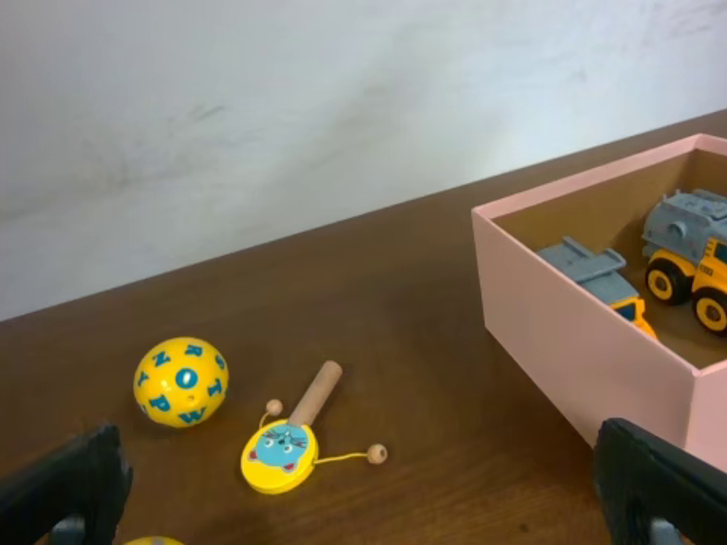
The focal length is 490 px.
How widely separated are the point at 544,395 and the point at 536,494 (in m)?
0.073

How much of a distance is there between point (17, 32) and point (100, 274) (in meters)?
0.267

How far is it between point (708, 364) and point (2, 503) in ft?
1.172

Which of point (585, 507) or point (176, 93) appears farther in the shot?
point (176, 93)

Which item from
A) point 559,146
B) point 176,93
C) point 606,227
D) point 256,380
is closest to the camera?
point 606,227

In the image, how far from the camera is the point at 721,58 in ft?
2.092

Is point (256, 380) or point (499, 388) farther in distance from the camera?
point (256, 380)

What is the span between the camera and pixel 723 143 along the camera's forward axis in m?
0.339

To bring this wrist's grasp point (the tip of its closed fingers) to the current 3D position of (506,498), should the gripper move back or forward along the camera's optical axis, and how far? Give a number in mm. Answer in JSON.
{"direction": "forward", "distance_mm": 166}

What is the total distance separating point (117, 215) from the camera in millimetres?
572

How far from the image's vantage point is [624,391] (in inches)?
8.83

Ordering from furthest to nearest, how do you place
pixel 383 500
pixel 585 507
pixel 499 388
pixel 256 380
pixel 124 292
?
pixel 124 292
pixel 256 380
pixel 499 388
pixel 383 500
pixel 585 507

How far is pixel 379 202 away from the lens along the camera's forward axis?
0.630 m

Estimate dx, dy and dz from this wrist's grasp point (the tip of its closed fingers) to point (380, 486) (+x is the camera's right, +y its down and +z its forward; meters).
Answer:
(0.011, 0.091, 0.189)

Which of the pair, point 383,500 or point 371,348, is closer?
point 383,500

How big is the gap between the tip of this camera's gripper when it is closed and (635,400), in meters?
0.173

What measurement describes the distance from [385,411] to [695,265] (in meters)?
0.231

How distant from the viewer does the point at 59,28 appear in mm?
484

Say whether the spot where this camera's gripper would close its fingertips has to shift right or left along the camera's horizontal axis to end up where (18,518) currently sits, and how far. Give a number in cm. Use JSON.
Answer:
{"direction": "left", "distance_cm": 4.7}

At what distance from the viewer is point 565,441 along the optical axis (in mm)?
284

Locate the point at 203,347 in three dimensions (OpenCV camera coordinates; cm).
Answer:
(-11.4, 5.3, 35.0)

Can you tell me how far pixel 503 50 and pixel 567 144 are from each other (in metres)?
0.156

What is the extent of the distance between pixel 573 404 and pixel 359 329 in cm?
19.0

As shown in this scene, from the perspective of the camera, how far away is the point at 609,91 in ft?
2.059

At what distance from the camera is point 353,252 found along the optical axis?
54.8 centimetres

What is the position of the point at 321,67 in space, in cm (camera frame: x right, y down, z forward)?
(-4.6, -22.8, 54.7)

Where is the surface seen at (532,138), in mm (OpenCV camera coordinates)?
(218, -173, 634)
